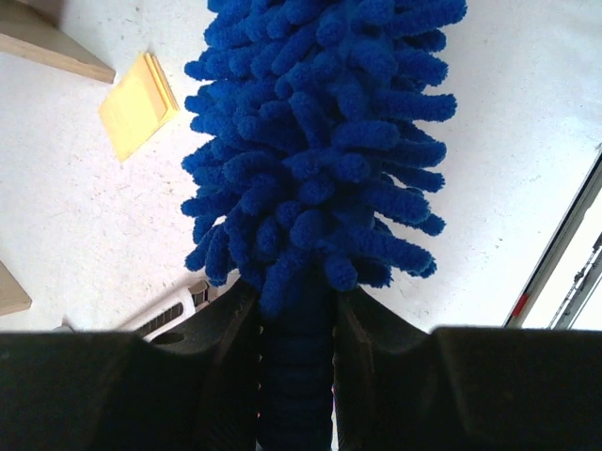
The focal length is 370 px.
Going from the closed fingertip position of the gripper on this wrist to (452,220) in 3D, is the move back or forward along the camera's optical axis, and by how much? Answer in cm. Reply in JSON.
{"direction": "forward", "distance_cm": 5.0}

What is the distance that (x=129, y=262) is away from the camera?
1.023 ft

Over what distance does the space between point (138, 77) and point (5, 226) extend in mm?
251

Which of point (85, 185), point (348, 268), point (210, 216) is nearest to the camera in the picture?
point (348, 268)

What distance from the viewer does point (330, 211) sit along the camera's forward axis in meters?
0.109

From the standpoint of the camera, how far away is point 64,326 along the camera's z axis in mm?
352

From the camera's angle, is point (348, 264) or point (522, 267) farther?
point (522, 267)

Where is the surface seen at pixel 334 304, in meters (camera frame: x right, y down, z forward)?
(0.010, 0.024, 0.113)

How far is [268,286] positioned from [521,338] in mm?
80

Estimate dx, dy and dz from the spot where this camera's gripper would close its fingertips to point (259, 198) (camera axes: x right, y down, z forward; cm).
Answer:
(-1.0, -2.5, -4.3)

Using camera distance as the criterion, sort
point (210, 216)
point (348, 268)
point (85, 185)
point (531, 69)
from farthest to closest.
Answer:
point (85, 185), point (531, 69), point (210, 216), point (348, 268)

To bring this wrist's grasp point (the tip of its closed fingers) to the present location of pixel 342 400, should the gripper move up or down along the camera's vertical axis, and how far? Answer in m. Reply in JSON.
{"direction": "down", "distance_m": 0.029}

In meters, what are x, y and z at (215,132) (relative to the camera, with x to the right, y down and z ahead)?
(-0.029, -0.032, 0.125)

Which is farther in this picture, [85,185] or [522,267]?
[85,185]

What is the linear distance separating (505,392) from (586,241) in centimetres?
18.7

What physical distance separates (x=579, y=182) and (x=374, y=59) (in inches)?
5.37

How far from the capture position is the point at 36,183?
1.188 ft

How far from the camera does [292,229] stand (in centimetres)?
10.5

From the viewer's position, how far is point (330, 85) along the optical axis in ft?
0.350

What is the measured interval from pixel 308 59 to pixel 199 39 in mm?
190

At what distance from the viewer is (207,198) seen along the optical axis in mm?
125

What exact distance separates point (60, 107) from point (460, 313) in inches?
14.65

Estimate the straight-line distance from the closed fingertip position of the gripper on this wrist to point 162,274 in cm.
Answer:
18.4

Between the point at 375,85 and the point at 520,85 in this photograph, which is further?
the point at 520,85

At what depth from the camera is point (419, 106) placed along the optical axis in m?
0.104

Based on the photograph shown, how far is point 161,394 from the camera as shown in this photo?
42 mm

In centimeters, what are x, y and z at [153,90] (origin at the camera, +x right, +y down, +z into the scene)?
(-11.1, -10.1, 27.6)
